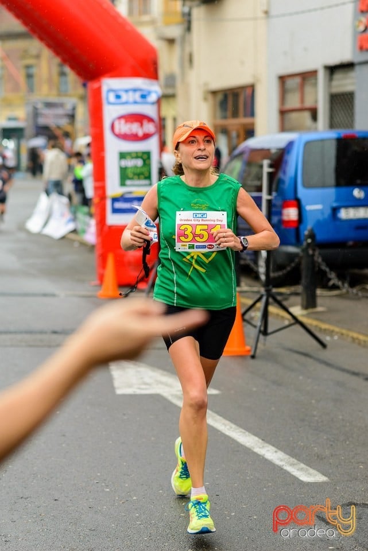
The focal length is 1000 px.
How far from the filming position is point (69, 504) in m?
5.18

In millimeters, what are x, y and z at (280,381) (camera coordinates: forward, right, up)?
(8258, 796, -879)

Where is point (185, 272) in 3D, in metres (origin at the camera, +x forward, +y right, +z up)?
(4.89, 0.01, 0.01)

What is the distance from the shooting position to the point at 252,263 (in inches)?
524

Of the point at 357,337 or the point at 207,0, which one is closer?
the point at 357,337

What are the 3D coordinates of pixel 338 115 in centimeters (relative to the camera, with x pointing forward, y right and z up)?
(2091, 323, 335)

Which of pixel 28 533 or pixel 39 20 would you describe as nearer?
pixel 28 533

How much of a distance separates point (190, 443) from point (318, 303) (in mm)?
7787

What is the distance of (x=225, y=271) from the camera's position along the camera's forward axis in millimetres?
4918

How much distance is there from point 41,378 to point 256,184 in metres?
12.6

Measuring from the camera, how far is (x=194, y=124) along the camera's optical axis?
16.3ft

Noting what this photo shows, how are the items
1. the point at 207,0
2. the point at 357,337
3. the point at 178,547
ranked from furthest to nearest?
the point at 207,0, the point at 357,337, the point at 178,547

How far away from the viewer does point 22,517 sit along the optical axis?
498 cm

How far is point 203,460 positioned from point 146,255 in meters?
1.04

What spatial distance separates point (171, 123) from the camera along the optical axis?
156 feet

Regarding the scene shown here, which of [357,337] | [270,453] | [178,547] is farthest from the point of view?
[357,337]

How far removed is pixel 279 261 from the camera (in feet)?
44.6

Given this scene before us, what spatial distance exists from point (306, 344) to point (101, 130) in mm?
5344

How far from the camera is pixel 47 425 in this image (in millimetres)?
6781

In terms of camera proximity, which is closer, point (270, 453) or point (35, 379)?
point (35, 379)

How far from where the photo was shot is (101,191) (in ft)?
46.4

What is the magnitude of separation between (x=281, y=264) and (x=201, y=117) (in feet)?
54.1

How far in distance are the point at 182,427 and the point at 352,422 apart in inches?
95.1
